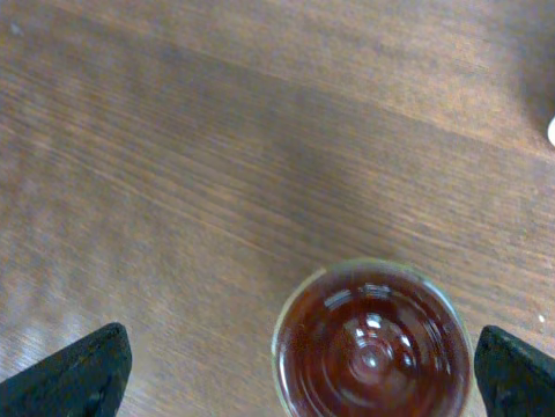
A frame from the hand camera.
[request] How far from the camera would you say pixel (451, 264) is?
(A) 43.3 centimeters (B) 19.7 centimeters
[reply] B
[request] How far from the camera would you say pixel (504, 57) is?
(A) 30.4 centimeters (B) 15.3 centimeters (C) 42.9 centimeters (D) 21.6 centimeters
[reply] D
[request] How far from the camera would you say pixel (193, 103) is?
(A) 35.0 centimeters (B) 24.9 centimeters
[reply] B
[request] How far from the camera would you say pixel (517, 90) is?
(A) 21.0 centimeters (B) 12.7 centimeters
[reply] A
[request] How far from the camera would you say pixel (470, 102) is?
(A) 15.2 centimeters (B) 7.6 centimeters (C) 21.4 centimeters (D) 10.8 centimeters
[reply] C
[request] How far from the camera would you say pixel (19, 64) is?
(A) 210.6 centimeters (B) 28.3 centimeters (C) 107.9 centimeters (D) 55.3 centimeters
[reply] B
